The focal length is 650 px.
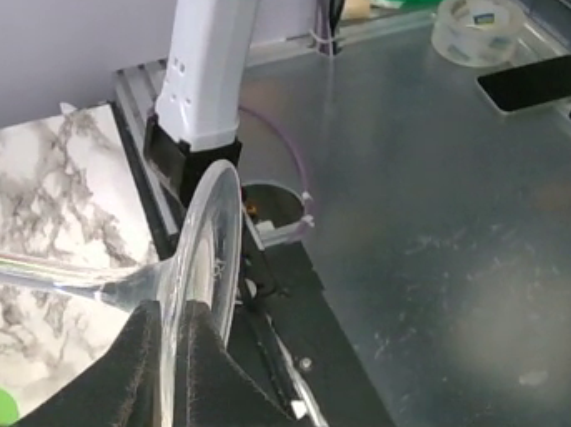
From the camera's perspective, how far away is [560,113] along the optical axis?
2.770 feet

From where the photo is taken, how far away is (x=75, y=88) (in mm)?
869

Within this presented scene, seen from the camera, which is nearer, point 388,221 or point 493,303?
point 493,303

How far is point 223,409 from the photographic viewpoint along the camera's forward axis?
8.4 cm

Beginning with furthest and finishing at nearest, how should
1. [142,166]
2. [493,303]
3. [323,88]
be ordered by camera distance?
[323,88] → [142,166] → [493,303]

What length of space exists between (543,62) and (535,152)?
16.3cm

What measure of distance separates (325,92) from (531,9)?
1.976 meters

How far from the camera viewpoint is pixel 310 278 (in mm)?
657

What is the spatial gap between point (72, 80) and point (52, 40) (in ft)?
0.213

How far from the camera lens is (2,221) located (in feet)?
2.274

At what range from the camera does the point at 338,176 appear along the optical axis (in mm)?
758

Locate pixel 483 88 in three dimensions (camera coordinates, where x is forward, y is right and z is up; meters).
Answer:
(0.863, 0.247, 0.157)

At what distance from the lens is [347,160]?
776 millimetres

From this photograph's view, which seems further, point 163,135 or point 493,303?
point 493,303

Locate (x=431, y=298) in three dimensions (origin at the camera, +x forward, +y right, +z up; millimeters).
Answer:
(650, 140, -83)

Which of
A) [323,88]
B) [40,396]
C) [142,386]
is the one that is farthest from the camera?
[323,88]

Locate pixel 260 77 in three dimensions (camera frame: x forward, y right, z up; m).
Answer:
(0.879, -0.035, 0.182)

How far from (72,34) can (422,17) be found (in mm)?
495

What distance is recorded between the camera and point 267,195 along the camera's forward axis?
73.4 centimetres

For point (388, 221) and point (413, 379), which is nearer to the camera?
point (413, 379)

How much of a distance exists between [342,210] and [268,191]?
0.084 meters

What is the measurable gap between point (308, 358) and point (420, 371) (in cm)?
9.9

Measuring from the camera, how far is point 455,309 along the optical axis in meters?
0.642
